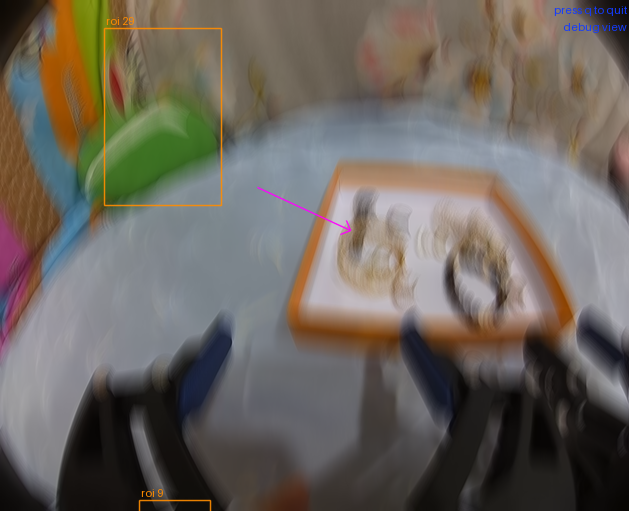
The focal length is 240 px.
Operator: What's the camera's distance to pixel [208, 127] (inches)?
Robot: 18.8in, roughly.
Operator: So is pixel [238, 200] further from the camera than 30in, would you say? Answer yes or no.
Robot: No.
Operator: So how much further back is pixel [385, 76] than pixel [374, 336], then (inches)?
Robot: The gap is 9.5in.
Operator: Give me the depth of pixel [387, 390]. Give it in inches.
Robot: 4.6in.
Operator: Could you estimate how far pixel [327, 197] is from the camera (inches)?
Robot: Pixel [327, 197] sits about 9.2in away.
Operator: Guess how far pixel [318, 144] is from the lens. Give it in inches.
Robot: Around 16.8in.
